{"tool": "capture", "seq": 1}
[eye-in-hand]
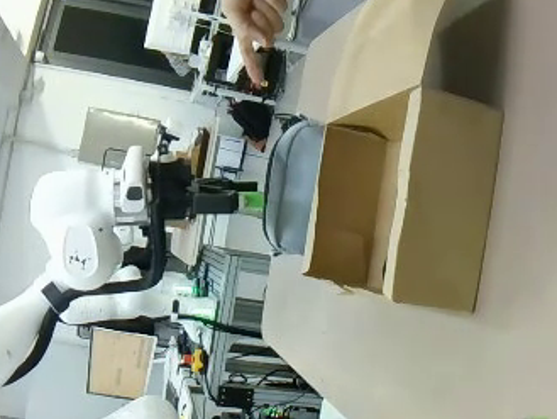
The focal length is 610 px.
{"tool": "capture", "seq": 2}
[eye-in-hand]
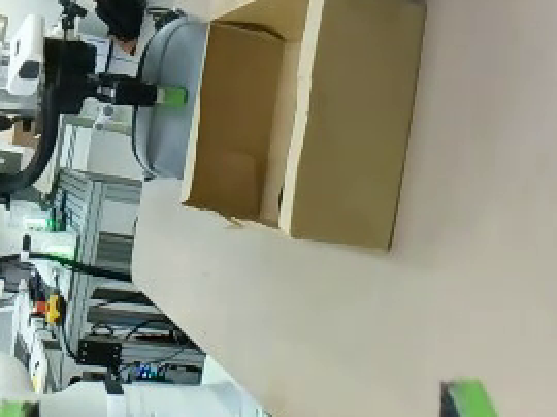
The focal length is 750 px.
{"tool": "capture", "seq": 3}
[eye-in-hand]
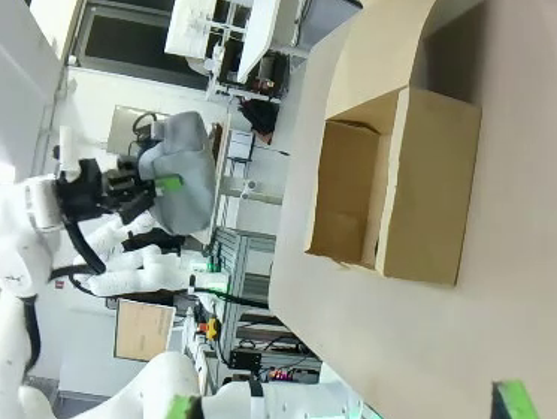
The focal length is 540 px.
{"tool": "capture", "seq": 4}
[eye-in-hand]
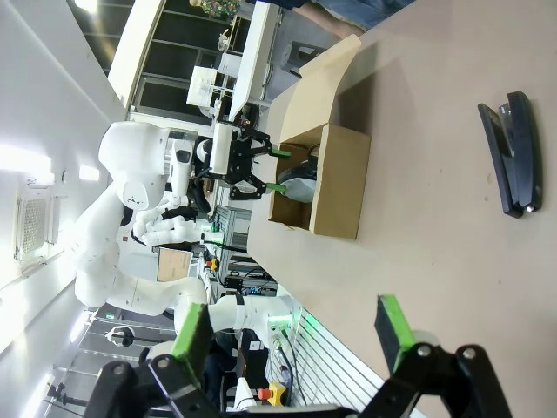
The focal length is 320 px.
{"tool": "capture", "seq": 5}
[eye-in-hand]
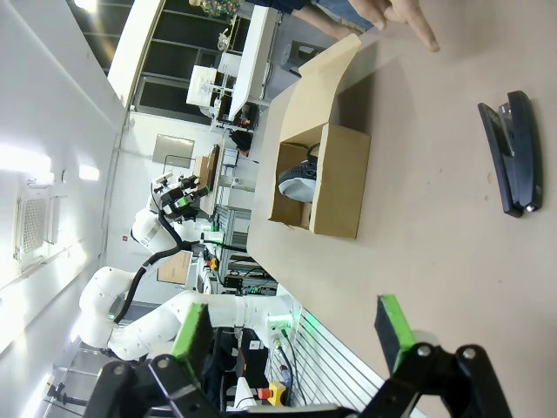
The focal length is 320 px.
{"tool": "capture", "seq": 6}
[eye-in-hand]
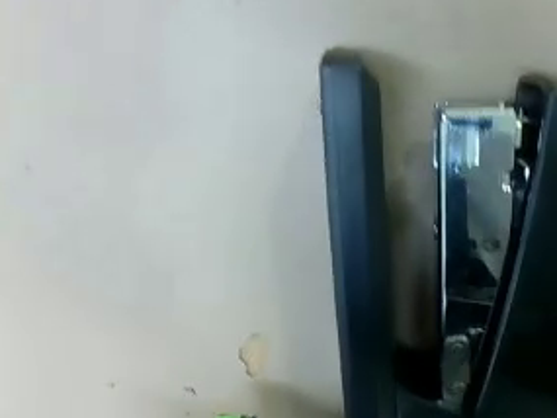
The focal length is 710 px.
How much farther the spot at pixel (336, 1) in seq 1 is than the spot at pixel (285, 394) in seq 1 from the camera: 138 centimeters.
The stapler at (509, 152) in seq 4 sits 25 centimeters from the camera.
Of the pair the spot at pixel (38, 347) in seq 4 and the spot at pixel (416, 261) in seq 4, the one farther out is the spot at pixel (38, 347) in seq 4.
